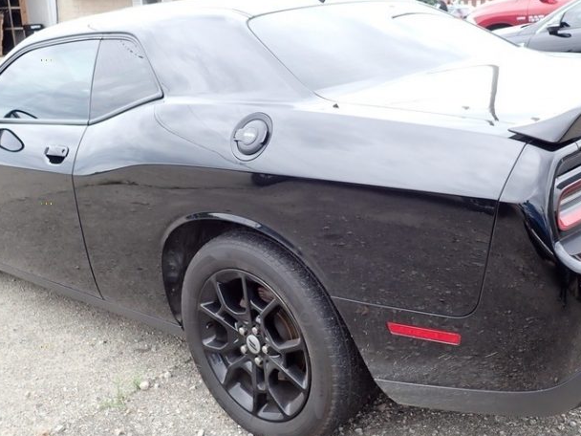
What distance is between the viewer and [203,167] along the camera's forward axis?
240 centimetres

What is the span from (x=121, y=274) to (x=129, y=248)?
0.17 meters

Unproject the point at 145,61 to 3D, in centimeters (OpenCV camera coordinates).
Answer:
(-58, -63, 278)

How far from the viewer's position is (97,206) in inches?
112

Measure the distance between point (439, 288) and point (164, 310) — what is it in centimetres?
131

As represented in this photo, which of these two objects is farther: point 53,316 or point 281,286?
point 53,316

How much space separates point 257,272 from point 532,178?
952 millimetres

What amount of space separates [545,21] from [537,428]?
21.4 ft

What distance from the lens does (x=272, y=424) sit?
247cm

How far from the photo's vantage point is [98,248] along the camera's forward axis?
115 inches

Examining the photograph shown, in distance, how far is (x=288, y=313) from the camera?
2.33 metres

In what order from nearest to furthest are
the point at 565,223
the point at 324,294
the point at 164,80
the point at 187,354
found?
the point at 565,223
the point at 324,294
the point at 164,80
the point at 187,354

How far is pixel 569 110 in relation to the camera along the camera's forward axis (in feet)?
5.86

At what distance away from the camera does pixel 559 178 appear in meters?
1.77

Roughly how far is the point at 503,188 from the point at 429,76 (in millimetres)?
998

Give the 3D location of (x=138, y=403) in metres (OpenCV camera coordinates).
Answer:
(-0.63, 0.76, 2.87)

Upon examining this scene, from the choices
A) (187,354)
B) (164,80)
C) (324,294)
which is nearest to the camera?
(324,294)

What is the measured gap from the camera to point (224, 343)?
8.52ft

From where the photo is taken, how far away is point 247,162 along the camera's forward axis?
7.44 ft

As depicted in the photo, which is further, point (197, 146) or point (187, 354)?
point (187, 354)

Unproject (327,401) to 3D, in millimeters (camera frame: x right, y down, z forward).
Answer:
(119, 592, 2239)

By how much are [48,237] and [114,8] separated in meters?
26.6

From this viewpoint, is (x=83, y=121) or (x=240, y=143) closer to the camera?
(x=240, y=143)
